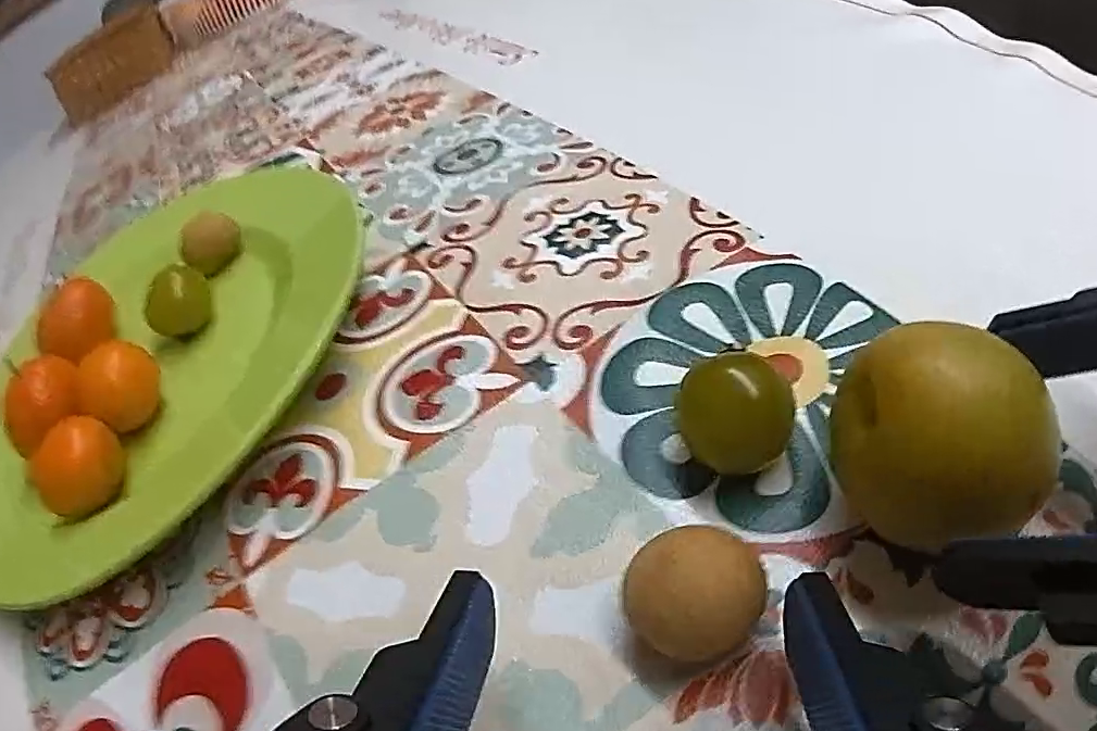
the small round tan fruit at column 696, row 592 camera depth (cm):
12
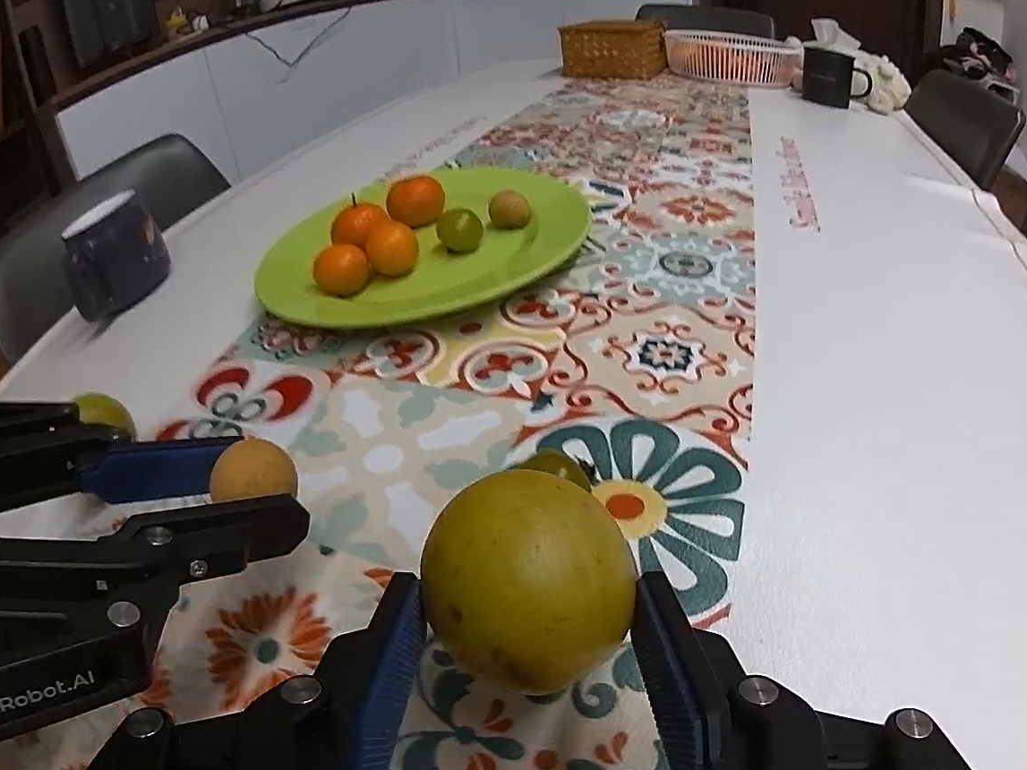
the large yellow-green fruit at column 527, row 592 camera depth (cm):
10
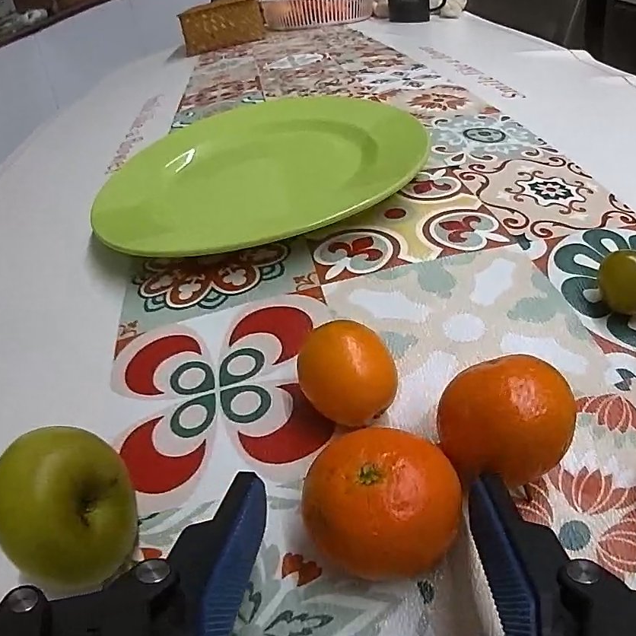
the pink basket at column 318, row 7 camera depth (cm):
74
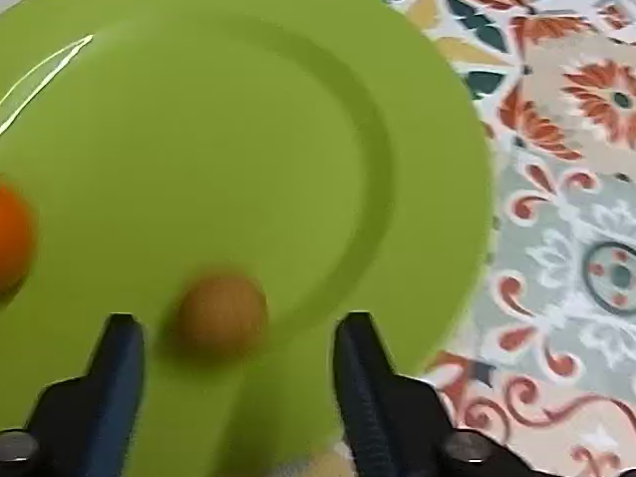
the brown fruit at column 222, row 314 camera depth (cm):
16
